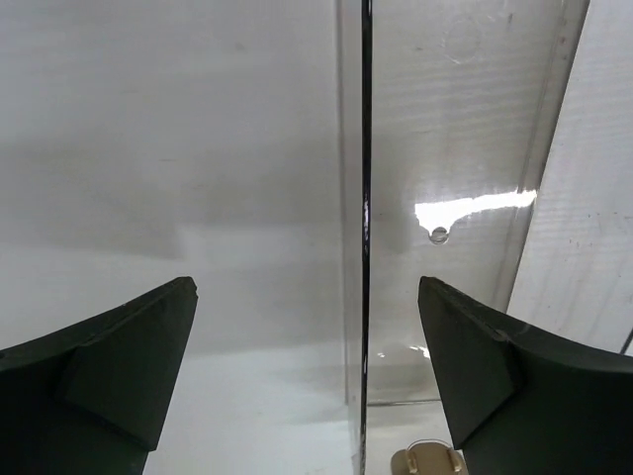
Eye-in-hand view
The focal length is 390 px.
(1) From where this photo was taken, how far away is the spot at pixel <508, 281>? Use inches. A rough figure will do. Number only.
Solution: 7
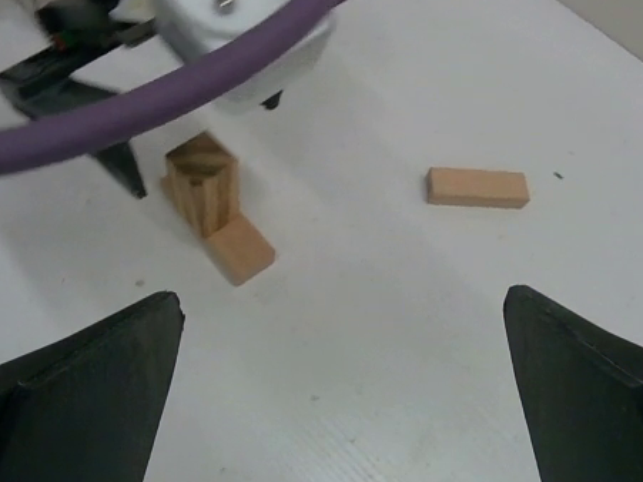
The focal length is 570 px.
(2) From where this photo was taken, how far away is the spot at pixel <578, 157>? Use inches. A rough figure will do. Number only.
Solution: 18
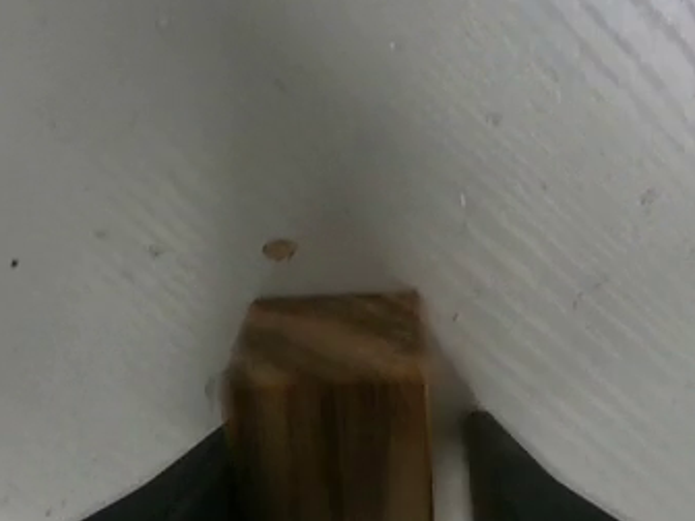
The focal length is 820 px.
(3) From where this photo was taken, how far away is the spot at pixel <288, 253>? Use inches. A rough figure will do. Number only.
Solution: 5
